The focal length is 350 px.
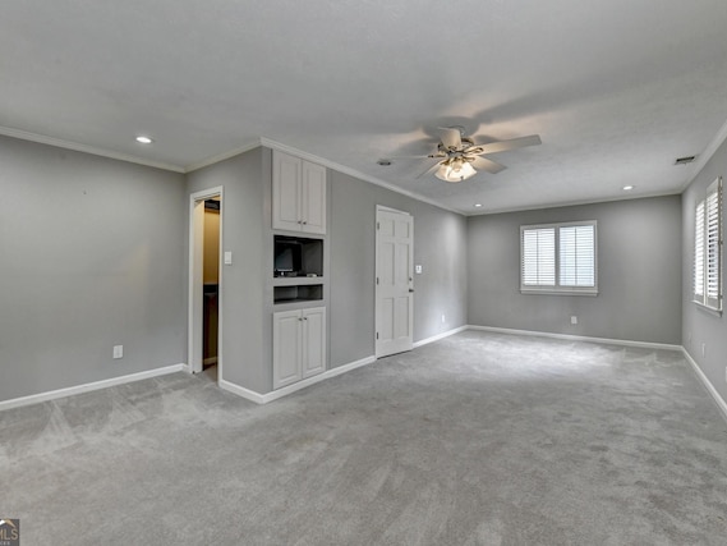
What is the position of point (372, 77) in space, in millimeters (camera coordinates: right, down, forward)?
(50, -1248, 2257)

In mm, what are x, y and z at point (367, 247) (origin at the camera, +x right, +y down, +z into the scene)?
(36, -341, 4702)

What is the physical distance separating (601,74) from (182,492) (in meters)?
3.56

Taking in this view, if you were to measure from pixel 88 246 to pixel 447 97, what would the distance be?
12.0 ft

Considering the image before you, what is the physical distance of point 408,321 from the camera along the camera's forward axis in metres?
5.46

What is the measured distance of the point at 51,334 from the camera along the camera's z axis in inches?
128

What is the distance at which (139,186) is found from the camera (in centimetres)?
386

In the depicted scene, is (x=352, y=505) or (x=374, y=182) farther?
(x=374, y=182)

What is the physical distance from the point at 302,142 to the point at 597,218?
537 centimetres

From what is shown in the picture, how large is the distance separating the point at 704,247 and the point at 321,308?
13.9ft

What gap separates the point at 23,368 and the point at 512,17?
15.0ft

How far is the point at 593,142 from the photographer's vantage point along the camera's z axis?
3.49 metres

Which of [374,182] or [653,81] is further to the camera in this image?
[374,182]

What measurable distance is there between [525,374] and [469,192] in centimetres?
273

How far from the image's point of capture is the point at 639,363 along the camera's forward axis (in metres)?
4.88

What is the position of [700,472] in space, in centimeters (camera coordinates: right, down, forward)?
(209, 124, 231)

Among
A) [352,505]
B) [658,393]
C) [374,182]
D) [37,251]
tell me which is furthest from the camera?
[374,182]

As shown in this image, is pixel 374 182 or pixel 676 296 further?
pixel 676 296

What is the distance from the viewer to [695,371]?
14.6ft

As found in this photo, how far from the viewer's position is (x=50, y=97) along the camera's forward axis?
2431 mm

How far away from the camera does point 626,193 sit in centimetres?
576

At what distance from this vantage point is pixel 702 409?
3310 millimetres

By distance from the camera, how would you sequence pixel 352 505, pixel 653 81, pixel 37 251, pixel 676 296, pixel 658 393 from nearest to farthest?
pixel 352 505 < pixel 653 81 < pixel 37 251 < pixel 658 393 < pixel 676 296
